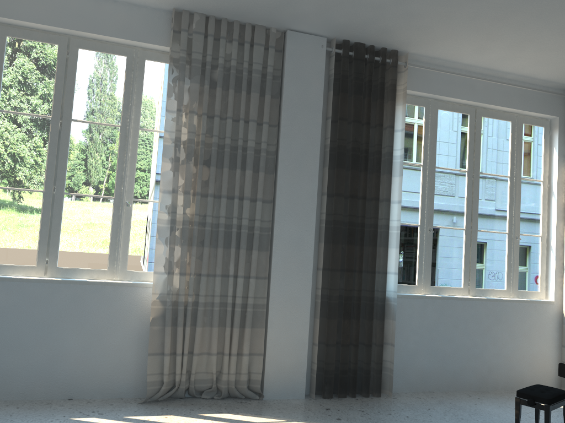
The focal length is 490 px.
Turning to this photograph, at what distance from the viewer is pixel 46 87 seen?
156 inches

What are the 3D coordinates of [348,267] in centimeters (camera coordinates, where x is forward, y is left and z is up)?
(438, -59, -45)

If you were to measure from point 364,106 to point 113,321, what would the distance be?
9.55 feet

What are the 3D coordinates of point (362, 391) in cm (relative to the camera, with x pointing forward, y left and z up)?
(441, -72, -157)

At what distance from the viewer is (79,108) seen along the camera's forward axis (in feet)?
13.2

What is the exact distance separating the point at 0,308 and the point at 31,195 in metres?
0.89

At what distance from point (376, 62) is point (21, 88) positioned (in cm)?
311

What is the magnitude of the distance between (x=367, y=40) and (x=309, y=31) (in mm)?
554

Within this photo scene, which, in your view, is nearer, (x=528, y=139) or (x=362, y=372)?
(x=362, y=372)

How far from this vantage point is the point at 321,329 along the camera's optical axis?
439 centimetres

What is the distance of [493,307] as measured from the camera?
4.97 m

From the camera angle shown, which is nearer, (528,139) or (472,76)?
(472,76)

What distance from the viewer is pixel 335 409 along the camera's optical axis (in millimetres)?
3976

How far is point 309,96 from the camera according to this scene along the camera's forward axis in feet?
14.3

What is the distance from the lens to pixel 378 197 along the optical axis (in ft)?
14.8

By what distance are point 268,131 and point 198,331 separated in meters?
1.82

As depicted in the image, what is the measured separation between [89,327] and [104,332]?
124 mm

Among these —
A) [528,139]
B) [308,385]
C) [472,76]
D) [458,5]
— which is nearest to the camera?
[458,5]

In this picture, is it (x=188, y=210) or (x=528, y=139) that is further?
(x=528, y=139)

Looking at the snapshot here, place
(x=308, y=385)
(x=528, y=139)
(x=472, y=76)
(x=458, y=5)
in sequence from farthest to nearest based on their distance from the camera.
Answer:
1. (x=528, y=139)
2. (x=472, y=76)
3. (x=308, y=385)
4. (x=458, y=5)

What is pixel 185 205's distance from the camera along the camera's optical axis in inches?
158

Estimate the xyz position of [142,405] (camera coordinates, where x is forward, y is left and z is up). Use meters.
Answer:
(3.76, 1.08, -1.45)

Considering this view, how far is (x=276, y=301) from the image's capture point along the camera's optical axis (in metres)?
4.18
